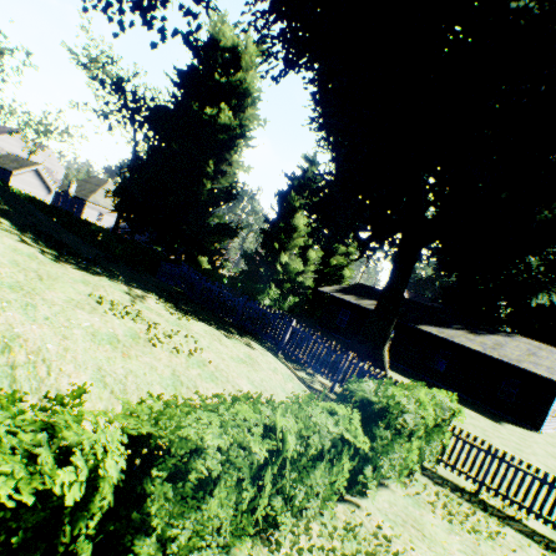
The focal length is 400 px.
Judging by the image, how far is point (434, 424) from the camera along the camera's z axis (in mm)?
9516

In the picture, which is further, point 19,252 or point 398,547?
point 19,252

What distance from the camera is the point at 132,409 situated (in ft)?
13.1

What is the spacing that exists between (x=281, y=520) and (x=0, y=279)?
21.1ft

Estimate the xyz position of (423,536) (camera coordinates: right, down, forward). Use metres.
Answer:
(2.69, 4.80, 6.86)

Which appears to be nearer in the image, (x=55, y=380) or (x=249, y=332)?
(x=55, y=380)

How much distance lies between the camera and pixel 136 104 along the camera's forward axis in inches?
1561

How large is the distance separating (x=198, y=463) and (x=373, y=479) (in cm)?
561

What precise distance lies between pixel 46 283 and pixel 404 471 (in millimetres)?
8687

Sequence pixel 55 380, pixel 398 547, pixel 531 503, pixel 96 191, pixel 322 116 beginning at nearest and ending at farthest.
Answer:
pixel 55 380 < pixel 398 547 < pixel 531 503 < pixel 322 116 < pixel 96 191

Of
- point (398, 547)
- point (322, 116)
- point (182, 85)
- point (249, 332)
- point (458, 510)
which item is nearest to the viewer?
point (398, 547)

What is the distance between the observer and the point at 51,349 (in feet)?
20.3

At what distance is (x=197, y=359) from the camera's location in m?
8.88

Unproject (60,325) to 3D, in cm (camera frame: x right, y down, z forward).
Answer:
(-370, 86, 683)

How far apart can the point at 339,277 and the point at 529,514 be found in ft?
147

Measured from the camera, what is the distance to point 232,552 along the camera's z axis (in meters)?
4.81

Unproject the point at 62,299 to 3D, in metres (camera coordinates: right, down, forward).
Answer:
(-4.25, 0.48, 7.99)

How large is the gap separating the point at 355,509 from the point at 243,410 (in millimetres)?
3718

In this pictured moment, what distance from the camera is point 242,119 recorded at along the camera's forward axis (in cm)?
4075

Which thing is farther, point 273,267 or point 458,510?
point 273,267

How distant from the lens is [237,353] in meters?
11.2

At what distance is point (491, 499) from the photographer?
393 inches

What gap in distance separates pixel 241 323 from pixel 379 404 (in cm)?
903
